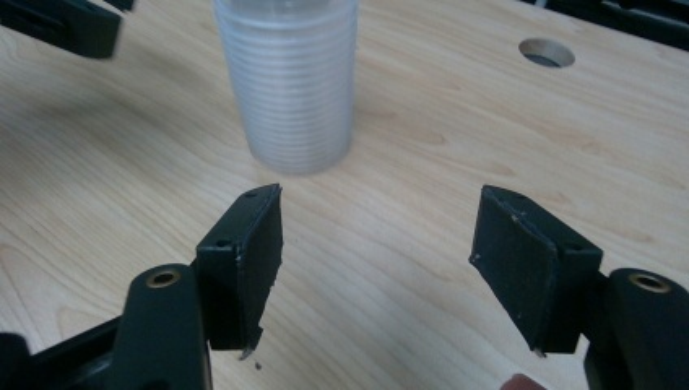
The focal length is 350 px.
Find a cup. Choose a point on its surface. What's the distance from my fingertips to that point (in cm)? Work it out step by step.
Where the fingertips would meet: pixel (371, 215), depth ≈ 11.2 cm
Cup: pixel (288, 38), depth ≈ 15.5 cm
Ahead = object depth - fingertip depth = 15.5 - 11.2 = 4.3 cm
Right of the fingertips ≈ -3.3 cm
Down from the fingertips ≈ -7.5 cm
Total distance = √(ahead² + right² + down²) = √(4.3² + (-3.3)² + (-7.5)²) = 9.3 cm
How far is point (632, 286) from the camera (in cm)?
6.2
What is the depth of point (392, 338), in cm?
16.9
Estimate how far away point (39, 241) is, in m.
0.193
